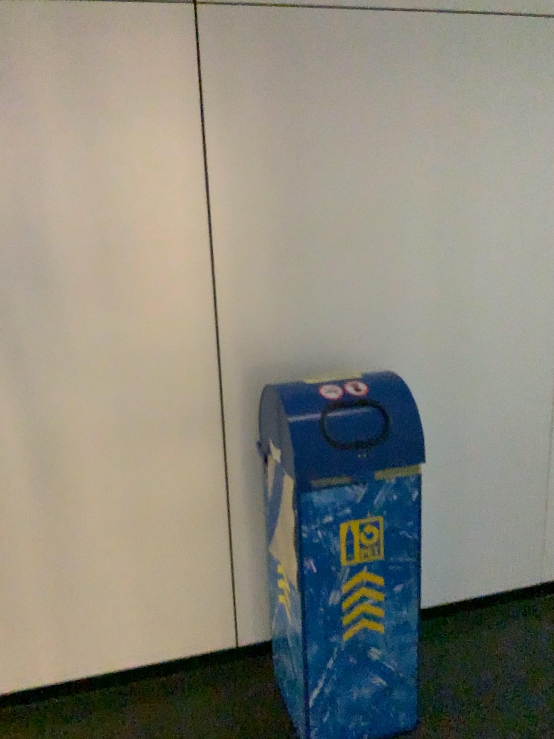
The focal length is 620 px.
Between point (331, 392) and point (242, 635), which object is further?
point (242, 635)

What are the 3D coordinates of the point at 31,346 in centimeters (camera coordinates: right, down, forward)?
(-72, -4, 182)

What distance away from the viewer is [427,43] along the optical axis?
75.4 inches

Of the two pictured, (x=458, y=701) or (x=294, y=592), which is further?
(x=458, y=701)

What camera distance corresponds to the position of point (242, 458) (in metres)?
2.08

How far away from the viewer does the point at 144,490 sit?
6.57 feet

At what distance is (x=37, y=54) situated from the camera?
1663mm

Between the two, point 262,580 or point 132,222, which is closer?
point 132,222

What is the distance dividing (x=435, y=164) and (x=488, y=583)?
1.61 meters

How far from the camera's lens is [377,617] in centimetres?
178

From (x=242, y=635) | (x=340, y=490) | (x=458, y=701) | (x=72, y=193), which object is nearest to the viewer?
(x=340, y=490)

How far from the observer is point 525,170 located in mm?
2094

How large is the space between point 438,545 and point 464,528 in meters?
0.12

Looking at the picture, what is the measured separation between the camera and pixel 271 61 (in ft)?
5.94

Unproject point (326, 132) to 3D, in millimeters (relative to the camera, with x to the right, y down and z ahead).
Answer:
(154, -699, 1896)

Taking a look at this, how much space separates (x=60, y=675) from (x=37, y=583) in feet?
1.18

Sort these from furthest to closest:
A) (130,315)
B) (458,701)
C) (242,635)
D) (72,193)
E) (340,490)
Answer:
(242,635) > (458,701) > (130,315) > (72,193) > (340,490)

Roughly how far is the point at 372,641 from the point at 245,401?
811mm

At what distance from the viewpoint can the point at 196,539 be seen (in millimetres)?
2090

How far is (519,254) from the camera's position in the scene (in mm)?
2156

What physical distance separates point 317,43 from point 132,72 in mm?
548

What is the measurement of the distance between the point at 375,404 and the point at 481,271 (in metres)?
0.76

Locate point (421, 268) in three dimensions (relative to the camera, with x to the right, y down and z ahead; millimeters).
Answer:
(487, -311, 2074)
